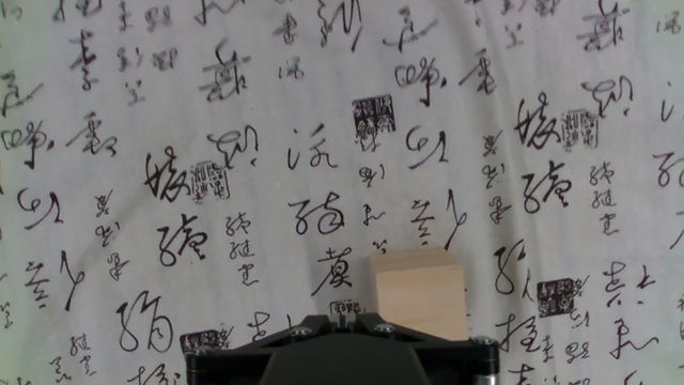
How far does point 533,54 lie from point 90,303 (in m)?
0.387

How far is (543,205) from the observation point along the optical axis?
0.379m

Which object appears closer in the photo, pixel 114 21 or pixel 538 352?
pixel 114 21

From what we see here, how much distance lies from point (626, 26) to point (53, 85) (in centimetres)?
43.0

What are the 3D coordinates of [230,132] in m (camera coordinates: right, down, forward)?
(-0.087, -0.051, 0.362)

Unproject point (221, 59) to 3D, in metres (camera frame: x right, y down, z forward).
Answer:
(-0.092, -0.104, 0.357)

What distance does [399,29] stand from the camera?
1.180ft

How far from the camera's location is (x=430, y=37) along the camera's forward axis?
361 mm

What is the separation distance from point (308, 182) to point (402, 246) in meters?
0.089

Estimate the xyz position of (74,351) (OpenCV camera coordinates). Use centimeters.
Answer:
(-21.0, 11.7, 37.3)

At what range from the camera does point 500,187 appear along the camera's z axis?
37.5cm

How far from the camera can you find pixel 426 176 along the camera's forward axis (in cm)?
37.2

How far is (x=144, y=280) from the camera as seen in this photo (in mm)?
370

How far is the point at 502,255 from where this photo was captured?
38.0 cm

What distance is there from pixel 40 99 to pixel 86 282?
139 millimetres

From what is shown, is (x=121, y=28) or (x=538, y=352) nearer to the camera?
(x=121, y=28)

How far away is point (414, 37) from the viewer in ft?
1.184

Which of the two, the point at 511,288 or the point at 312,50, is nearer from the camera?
the point at 312,50

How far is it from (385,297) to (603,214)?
0.194 metres

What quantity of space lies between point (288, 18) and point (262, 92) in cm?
5.7

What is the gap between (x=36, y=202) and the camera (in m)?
0.360
